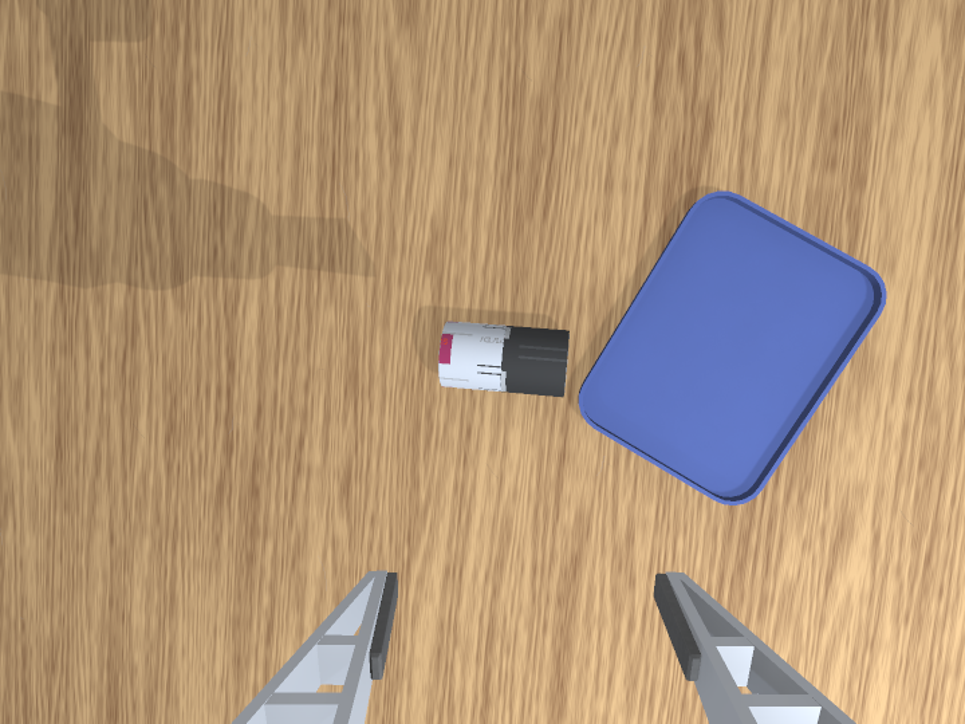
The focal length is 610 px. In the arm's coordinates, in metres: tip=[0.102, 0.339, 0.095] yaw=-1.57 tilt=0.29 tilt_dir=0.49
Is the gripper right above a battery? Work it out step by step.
Battery: pixel (504, 358)
Where the gripper would land: (549, 422)
Error right in the picture ≈ -0.021 m
Error up in the picture ≈ 0.035 m
Picture right, in the arm's axes = (cos(yaw), sin(yaw)) = (cos(-1.57), sin(-1.57)) = (0.001, -1.000)
Picture up, in the arm's axes = (-sin(yaw), cos(yaw)) = (1.000, 0.001)
Move = error right × picture right + error up × picture up = -0.021 × (0.001, -1.000) + 0.035 × (1.000, 0.001) = (0.035, 0.021) m
New position = tip + move = (0.102, 0.339) + (0.035, 0.021) = (0.137, 0.360) m
Distance to move = √(0.035² + 0.021²) = 0.041 m
Lined up (within 0.02 m)? 0.041 ≥ 0.02, so no
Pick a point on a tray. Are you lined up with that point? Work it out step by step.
Tray: pixel (731, 346)
Where the gripper would land: (549, 422)
Error right in the picture ≈ 0.089 m
Error up in the picture ≈ 0.041 m
Picture right, in the arm's axes = (cos(yaw), sin(yaw)) = (cos(-1.57), sin(-1.57)) = (0.001, -1.000)
Picture up, in the arm's axes = (-sin(yaw), cos(yaw)) = (1.000, 0.001)
Move = error right × picture right + error up × picture up = 0.089 × (0.001, -1.000) + 0.041 × (1.000, 0.001) = (0.041, -0.089) m
New position = tip + move = (0.102, 0.339) + (0.041, -0.089) = (0.143, 0.250) m
Distance to move = √(0.041² + (-0.089)²) = 0.098 m
Lined up (within 0.02 m)? 0.098 ≥ 0.02, so no
